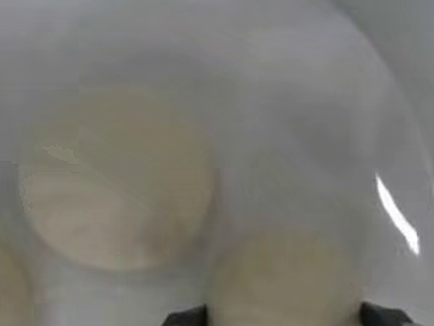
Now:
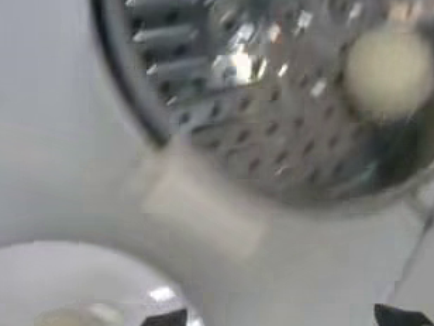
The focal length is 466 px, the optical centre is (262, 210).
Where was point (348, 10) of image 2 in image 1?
out of view
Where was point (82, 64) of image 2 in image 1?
out of view
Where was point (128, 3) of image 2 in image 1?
out of view
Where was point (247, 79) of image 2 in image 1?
out of view
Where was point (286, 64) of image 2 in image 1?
out of view
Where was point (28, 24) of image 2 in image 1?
out of view
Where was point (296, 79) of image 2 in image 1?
out of view
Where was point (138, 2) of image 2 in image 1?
out of view
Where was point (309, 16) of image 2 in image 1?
out of view
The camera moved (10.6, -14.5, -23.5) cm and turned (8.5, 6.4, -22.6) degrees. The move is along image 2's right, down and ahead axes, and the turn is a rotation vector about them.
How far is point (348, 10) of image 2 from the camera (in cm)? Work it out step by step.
Same point in image 1: out of view, so can't triangulate
Depth ≈ 37.9 cm
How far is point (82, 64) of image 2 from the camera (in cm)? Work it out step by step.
Same point in image 1: out of view, so can't triangulate
Depth ≈ 43.2 cm
